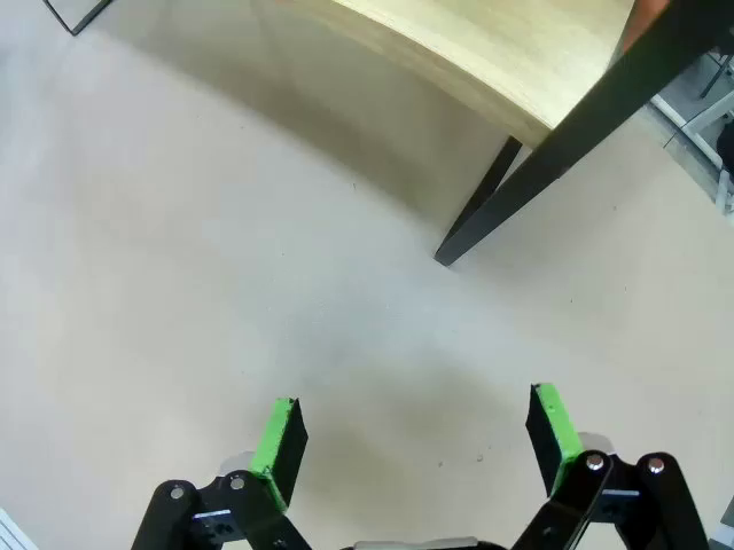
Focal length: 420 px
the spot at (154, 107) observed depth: 25.5 cm
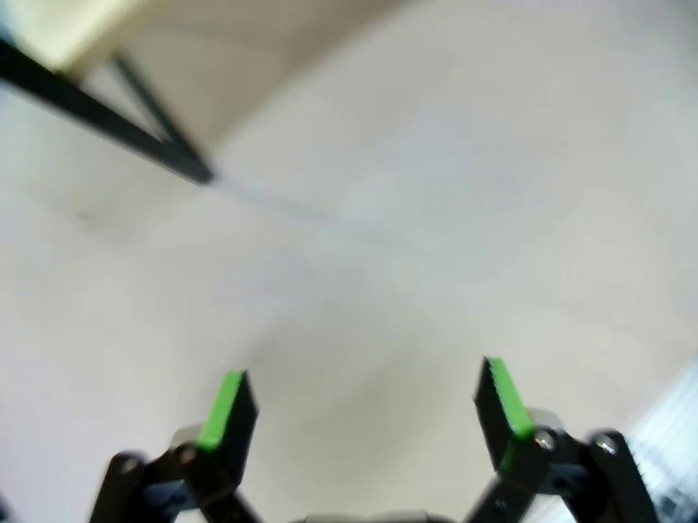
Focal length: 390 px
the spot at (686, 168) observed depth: 26.1 cm
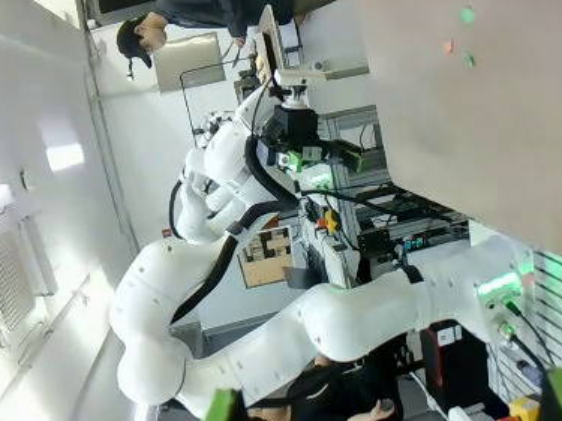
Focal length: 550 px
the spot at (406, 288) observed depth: 87.5 cm
